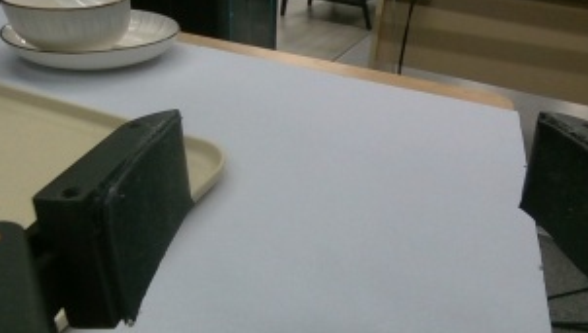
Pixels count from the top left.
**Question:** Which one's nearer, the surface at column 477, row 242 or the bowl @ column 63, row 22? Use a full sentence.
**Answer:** Looking at the surface at column 477, row 242 and the bowl @ column 63, row 22, what sits nearer the lens is the surface at column 477, row 242.

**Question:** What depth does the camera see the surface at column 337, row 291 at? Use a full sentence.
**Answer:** The surface at column 337, row 291 appears at a camera distance of 8.6 in.

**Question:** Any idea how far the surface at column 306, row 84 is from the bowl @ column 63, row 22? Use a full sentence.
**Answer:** The bowl @ column 63, row 22 lies at a distance from the surface at column 306, row 84 of about 9.4 in.

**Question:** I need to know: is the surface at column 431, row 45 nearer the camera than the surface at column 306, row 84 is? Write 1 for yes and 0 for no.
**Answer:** 0

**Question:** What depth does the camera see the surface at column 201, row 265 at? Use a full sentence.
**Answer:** Looking through the camera, the surface at column 201, row 265 is about 9.2 in away.

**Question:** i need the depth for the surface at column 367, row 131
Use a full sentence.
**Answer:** The z-distance from the camera to the surface at column 367, row 131 is 14.6 in.

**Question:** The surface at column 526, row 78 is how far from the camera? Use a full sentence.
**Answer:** The depth of the surface at column 526, row 78 is 55.0 in.

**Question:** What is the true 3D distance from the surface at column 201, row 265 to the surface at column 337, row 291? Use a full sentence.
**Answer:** The distance separating the surface at column 201, row 265 and the surface at column 337, row 291 is roughly 2.9 in.

